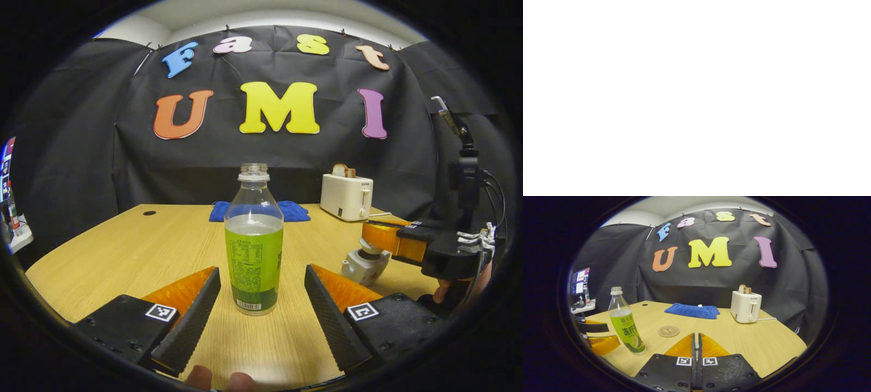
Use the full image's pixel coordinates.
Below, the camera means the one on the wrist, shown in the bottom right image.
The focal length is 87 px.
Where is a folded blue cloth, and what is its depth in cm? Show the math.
Location: (691, 310)
Edges: (667, 308), (720, 313)
Size in pixels = √((720 - 667)² + (313 - 308)²) = 53 px
Real size ≈ 35.6 cm
Distance from the camera = focal length · real size / size in pixels = 87 · 35.6 / 53 = 58.4 cm
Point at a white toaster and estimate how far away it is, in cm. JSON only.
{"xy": [746, 306], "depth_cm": 35.3}
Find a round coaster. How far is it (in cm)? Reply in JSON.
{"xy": [668, 330], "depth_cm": 30.3}
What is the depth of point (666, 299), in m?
0.783
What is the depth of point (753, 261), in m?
0.465
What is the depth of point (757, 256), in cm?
44.0
